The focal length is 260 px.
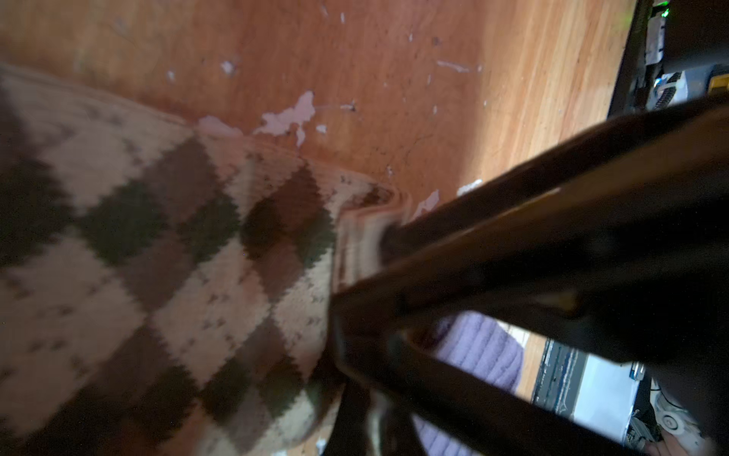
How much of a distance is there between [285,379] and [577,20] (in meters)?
0.24

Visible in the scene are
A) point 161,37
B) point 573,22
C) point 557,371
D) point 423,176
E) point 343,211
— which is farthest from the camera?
point 557,371

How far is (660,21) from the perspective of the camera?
8.49 inches

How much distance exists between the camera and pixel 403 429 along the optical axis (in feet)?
0.21

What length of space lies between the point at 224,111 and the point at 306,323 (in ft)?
0.20

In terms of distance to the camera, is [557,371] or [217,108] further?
[557,371]

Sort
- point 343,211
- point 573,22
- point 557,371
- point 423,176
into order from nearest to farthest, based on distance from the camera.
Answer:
point 343,211, point 423,176, point 573,22, point 557,371

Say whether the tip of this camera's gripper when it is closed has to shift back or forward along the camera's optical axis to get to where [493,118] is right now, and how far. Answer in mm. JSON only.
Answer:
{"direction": "forward", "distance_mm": 36}

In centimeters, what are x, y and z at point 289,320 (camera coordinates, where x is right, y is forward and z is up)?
(-2.5, 7.8, -2.9)

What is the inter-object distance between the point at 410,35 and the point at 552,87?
0.12m

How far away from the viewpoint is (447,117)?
0.11m

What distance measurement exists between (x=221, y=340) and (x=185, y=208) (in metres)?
0.03

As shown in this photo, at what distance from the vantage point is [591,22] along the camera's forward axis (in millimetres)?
175

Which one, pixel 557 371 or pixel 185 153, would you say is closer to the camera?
pixel 185 153

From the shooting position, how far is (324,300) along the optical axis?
84 millimetres

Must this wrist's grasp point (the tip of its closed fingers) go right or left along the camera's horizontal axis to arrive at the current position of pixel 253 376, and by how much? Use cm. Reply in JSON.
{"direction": "left", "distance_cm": 3.3}

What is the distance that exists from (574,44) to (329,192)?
0.20m

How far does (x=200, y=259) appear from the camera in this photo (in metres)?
0.07

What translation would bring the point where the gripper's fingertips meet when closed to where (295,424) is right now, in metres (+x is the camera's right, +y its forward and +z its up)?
(-0.023, -0.011, -0.011)

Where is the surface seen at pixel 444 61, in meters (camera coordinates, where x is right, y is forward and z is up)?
(0.031, 0.106, 0.061)

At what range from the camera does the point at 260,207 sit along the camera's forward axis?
7.2 centimetres

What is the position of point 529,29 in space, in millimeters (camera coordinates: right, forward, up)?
(85, 136, 95)

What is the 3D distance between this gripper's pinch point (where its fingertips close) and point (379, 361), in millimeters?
29

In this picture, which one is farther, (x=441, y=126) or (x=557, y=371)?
(x=557, y=371)

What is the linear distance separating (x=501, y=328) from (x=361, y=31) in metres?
0.15

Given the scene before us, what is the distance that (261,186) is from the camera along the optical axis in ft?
0.23

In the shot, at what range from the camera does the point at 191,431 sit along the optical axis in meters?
0.07
